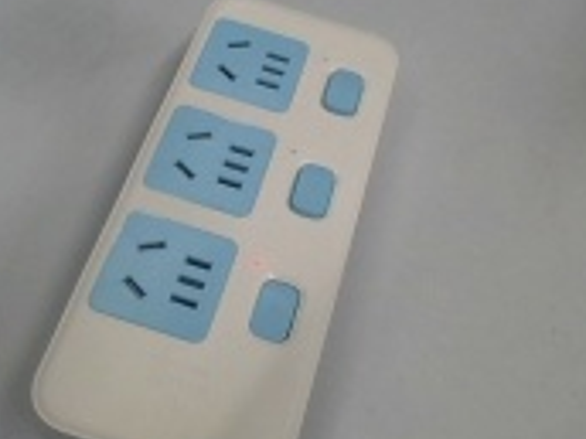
1. Do you have the power strip in sight? Answer in JSON.
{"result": true}
2. I'd like to know the distance between the surface at (390, 32) and the surface at (488, 406). Use inches. Answer in JSON.
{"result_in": 6.3}
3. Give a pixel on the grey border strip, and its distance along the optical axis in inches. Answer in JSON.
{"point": null, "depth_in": null}
4. Report the depth value at the surface at (553, 117). Use inches. Answer in JSON.
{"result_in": 11.9}
